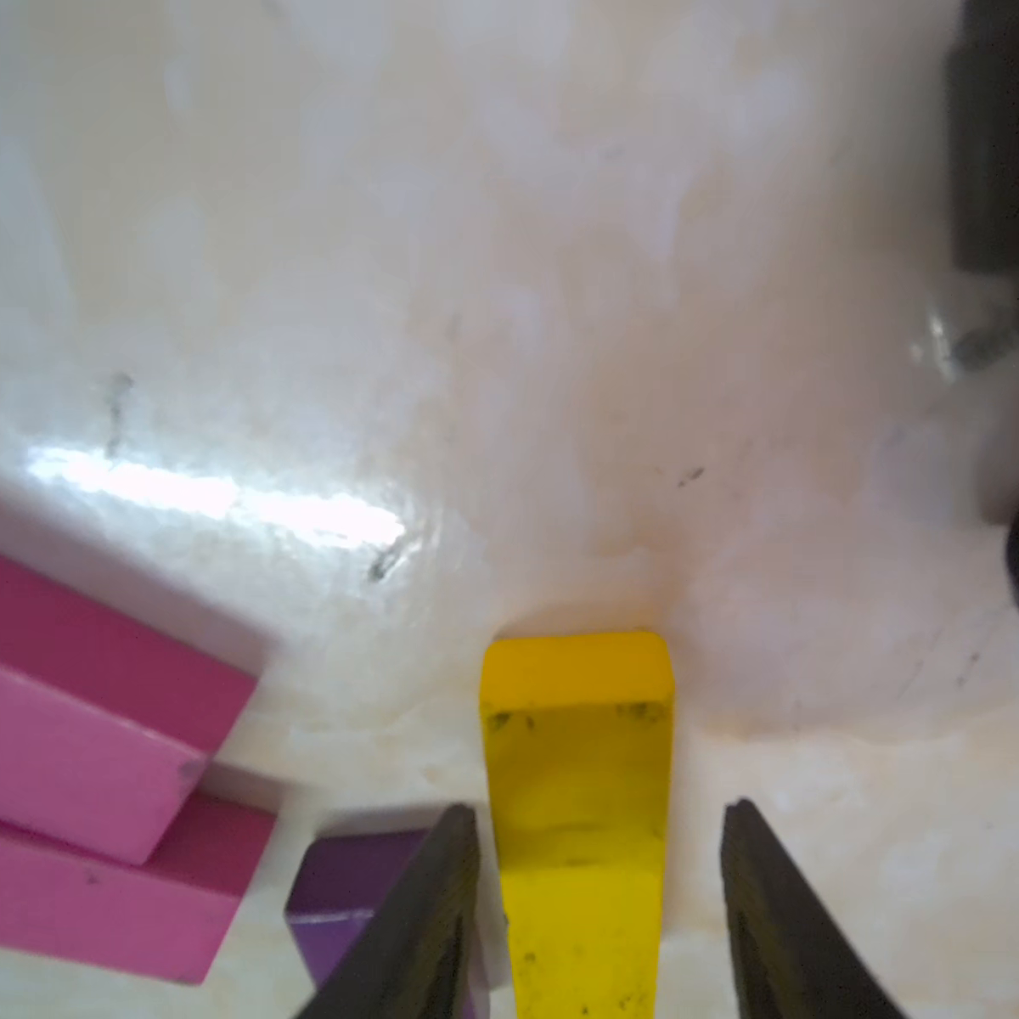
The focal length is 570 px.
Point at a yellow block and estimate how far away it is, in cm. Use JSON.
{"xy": [573, 695], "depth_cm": 8.3}
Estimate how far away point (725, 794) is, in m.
0.114
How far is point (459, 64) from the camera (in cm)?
6.1
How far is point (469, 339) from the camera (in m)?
0.073
